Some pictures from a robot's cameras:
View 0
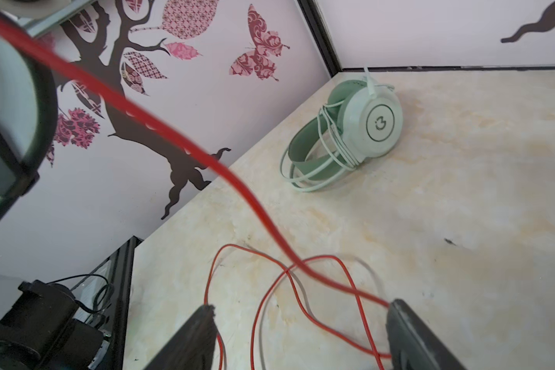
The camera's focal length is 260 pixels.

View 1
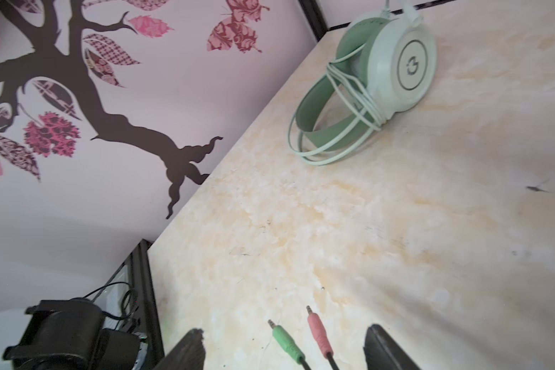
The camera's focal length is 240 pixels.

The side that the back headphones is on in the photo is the right.
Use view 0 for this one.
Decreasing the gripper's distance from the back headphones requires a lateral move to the right.
